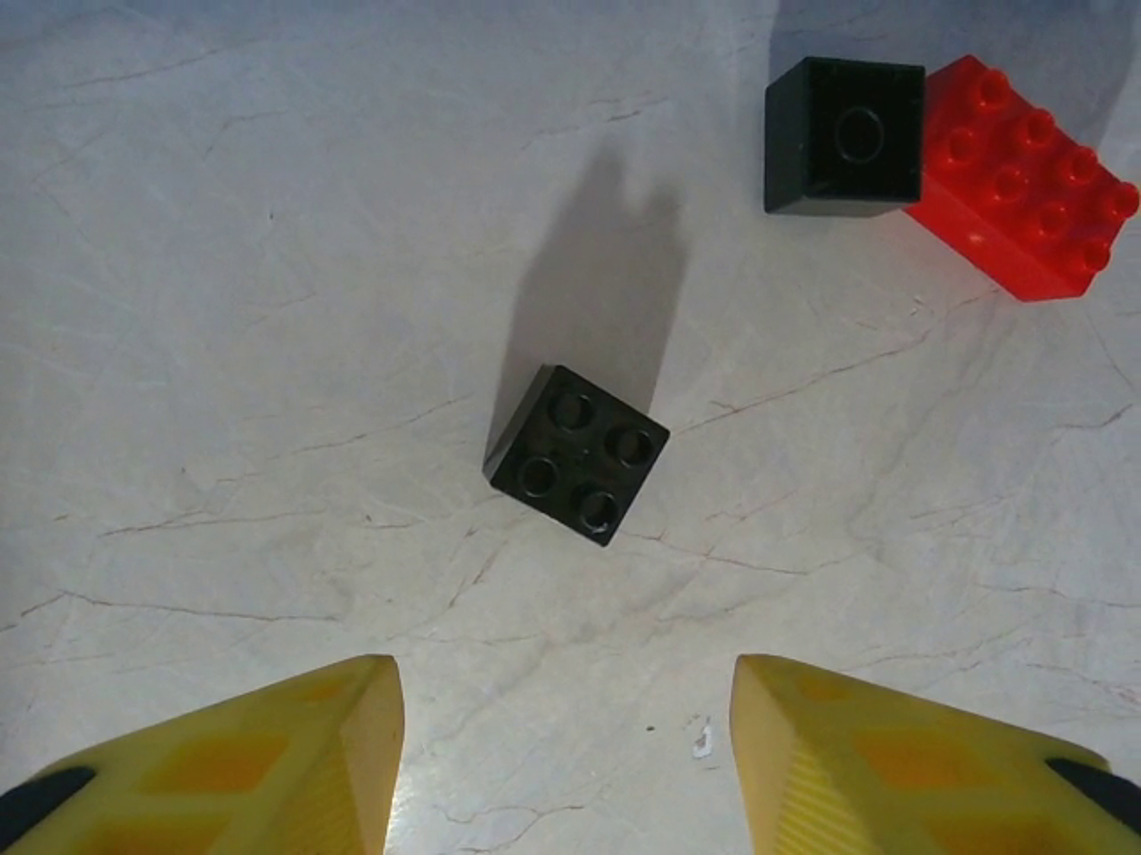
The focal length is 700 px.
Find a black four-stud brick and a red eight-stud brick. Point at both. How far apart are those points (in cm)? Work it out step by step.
Black four-stud brick: at (574, 455), depth ≈ 15.7 cm
Red eight-stud brick: at (1026, 173), depth ≈ 17.4 cm
Gap in the image plane ≈ 13.3 cm
Depth gap = 17.4 − 15.7 = 1.7 cm
Total distance = √(gap in the image plane² + depth gap²) = √(13.3² + 1.7²) = 13.4 cm
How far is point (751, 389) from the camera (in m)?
0.19
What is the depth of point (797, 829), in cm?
7.0
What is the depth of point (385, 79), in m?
0.16
